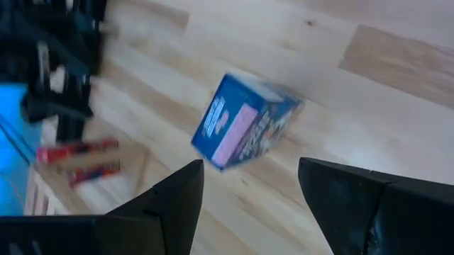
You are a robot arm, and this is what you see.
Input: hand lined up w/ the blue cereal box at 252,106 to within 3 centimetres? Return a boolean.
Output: true
